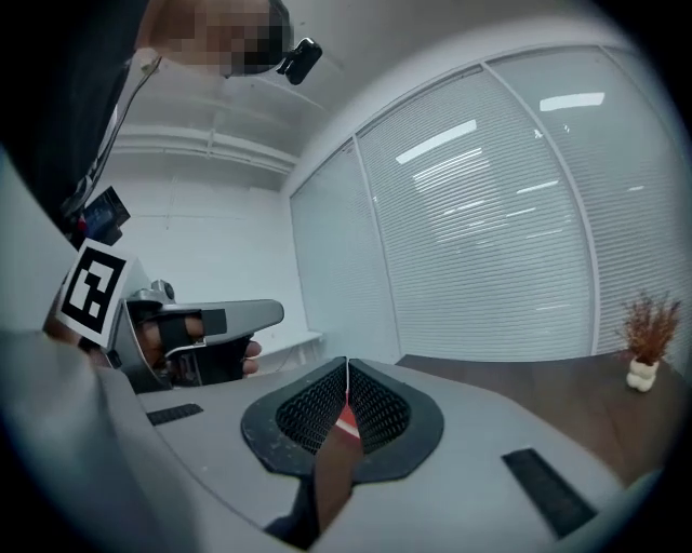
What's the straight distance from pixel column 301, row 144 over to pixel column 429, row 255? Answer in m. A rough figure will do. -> 1.9 m.
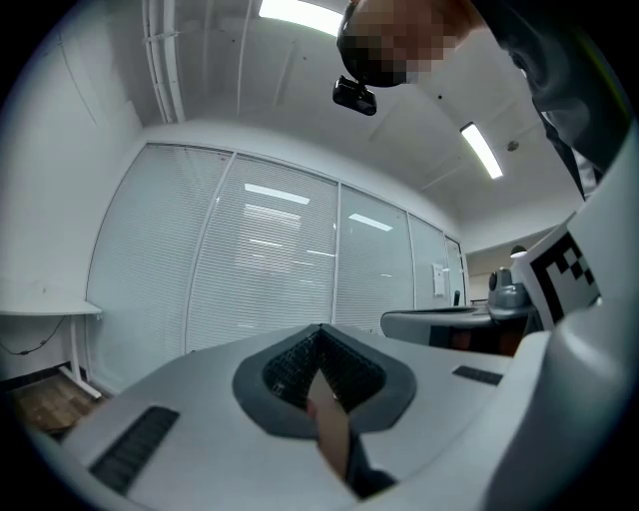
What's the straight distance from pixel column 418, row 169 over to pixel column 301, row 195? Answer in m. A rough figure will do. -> 2.7 m.
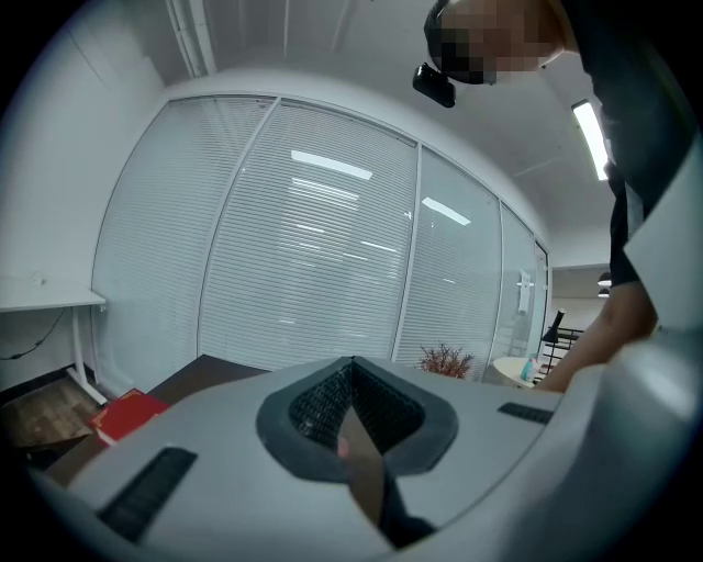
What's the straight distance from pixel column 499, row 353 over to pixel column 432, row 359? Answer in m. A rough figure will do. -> 1.5 m.
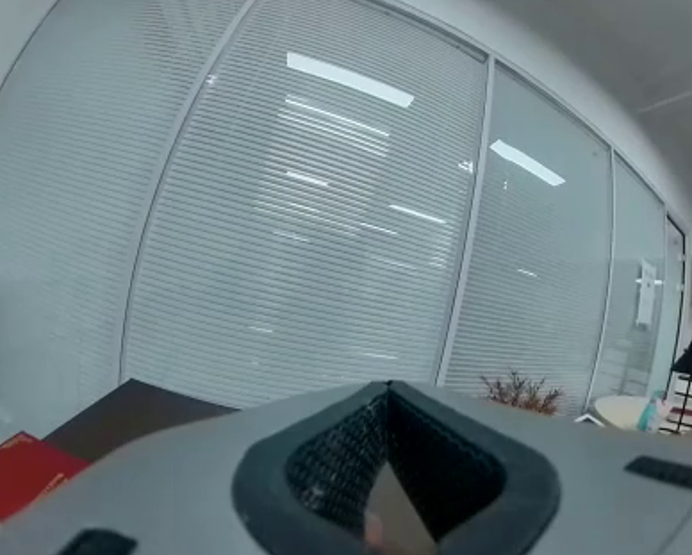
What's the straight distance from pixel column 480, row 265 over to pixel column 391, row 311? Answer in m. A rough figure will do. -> 0.4 m.
